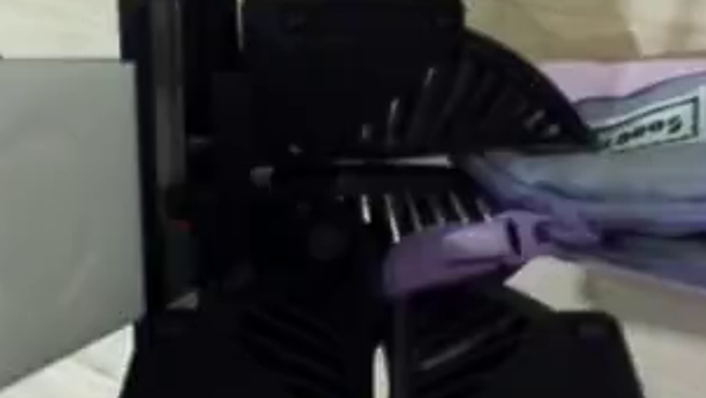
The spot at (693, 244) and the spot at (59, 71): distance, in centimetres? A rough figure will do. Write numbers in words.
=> fourteen centimetres
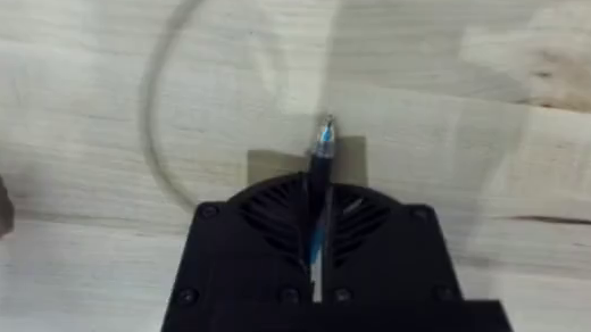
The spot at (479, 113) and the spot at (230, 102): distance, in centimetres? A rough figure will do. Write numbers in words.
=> twelve centimetres
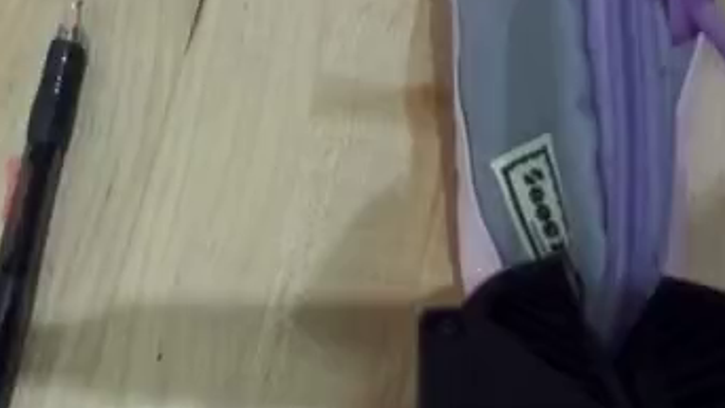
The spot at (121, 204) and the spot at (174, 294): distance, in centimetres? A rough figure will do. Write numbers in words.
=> three centimetres
